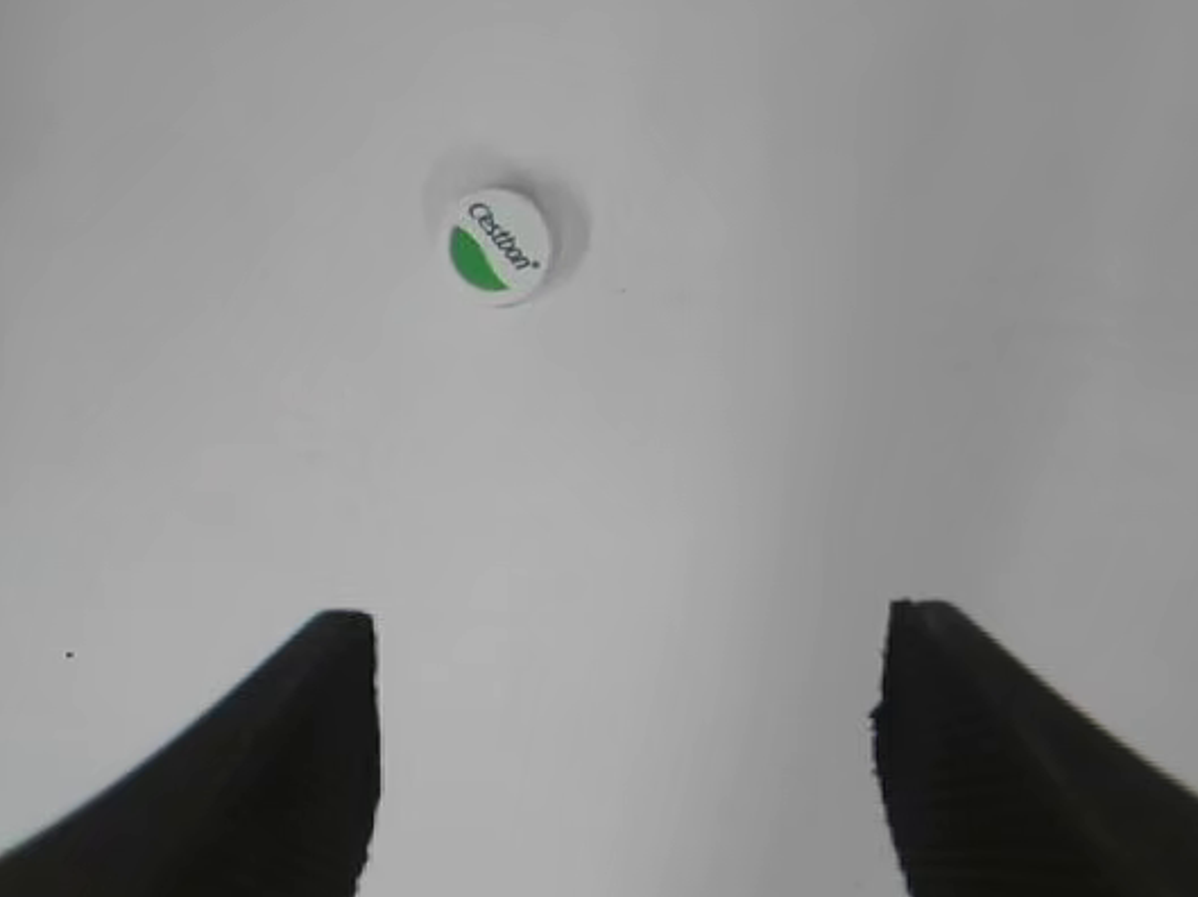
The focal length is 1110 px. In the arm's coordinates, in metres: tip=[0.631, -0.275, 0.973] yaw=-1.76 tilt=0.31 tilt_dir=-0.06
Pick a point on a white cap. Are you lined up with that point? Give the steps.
White cap: pixel (494, 229)
Spot straight below the gripper: (648, 471)
Gap right in the image ~ -0.039 m
Gap up in the image ~ 0.064 m
Image right, in the arm's axes = (cos(yaw), sin(yaw)) = (cos(-1.76), sin(-1.76)) = (-0.188, -0.982)
Image up, in the arm's axes = (-sin(yaw), cos(yaw)) = (0.982, -0.188)
Move = gap right * image right + gap up * image up = -0.039 * (-0.188, -0.982) + 0.064 * (0.982, -0.188) = (0.070, 0.026) m
Goal = tip + move = (0.631, -0.275) + (0.070, 0.026) = (0.701, -0.249) m
Distance to move = sqrt(0.070**2 + 0.026**2) = 0.075 m
Lined up (within 0.02 m)? 0.075 >= 0.02, so no
